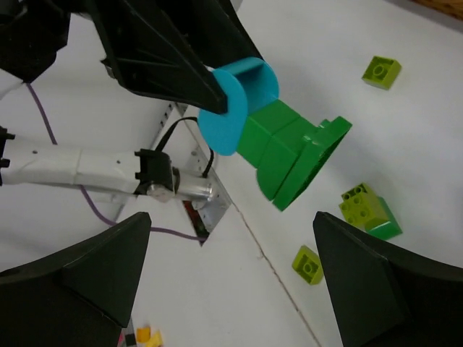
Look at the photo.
Input: Is pulling the green lego @ (381, 72) to the right in the photo a way to move it away from the green brick @ (277, 115)?
A. no
B. yes
Output: B
Input: Towing the green brick @ (277, 115) and the green lego @ (381, 72) away from the lens together, is the green lego @ (381, 72) the trailing one?
A. yes
B. no
Output: B
Input: For a viewer looking at a mirror reflection of this photo, which item sits on the right-hand side, the green lego @ (381, 72) or the green brick @ (277, 115)?
A. the green lego
B. the green brick
Output: B
